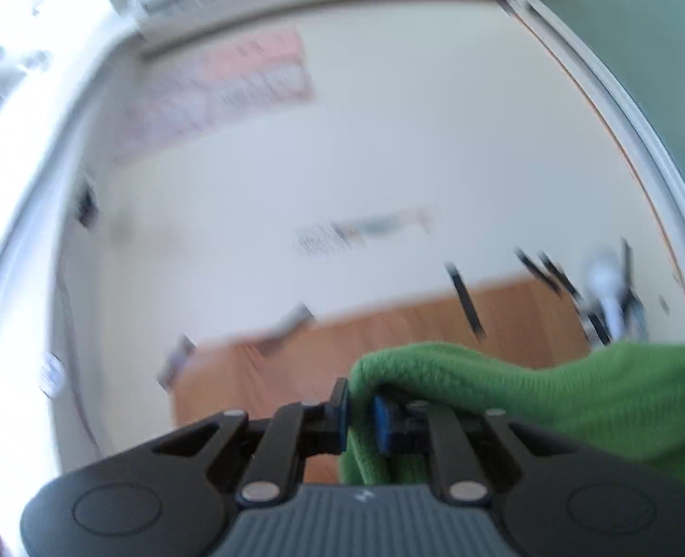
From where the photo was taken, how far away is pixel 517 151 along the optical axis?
0.74m

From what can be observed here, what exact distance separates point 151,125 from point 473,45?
1.07 meters

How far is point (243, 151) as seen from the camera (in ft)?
2.79

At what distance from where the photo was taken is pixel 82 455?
1.948ft

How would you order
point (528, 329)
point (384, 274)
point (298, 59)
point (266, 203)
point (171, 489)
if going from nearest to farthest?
1. point (171, 489)
2. point (528, 329)
3. point (384, 274)
4. point (266, 203)
5. point (298, 59)

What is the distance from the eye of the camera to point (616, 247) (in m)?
0.62

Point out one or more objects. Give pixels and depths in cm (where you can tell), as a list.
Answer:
- cream wall (379, 180): 76.0 cm
- green knitted garment (568, 391)
- wood-grain panel (403, 340)

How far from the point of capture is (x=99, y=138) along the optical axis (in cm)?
86.3

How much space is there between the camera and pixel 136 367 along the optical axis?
718 millimetres

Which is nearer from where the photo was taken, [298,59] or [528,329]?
[528,329]

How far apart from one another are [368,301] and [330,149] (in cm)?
38.8

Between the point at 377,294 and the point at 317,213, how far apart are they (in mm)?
224

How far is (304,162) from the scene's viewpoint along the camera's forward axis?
0.81m

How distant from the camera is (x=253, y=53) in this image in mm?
1015

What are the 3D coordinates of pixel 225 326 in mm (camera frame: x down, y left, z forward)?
(97, 243, 703)

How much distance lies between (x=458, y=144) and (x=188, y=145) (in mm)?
727

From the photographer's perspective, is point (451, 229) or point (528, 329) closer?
point (528, 329)

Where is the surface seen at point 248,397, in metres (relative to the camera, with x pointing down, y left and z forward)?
(0.221, 0.180, 0.627)
